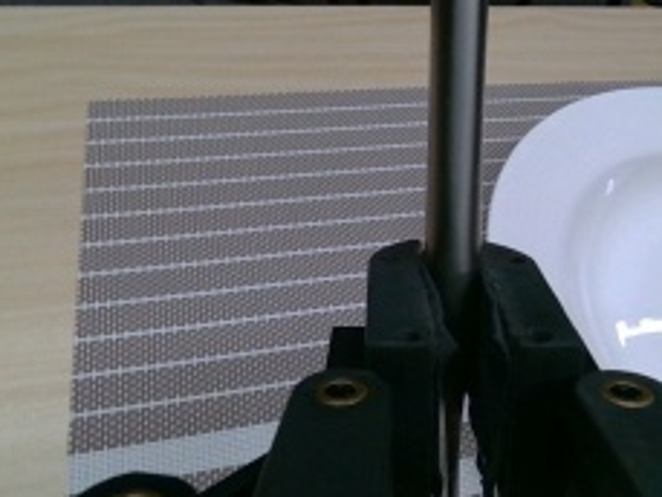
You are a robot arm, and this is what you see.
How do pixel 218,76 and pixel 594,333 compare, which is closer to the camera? Pixel 594,333 is in front.
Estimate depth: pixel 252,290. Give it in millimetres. About 224 mm.
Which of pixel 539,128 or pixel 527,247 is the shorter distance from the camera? Pixel 527,247 is the nearer one.
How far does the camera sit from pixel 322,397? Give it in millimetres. It's about 70 mm away.
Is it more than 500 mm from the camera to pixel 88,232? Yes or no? no
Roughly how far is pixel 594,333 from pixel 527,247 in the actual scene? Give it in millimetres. It comes to 38 mm.
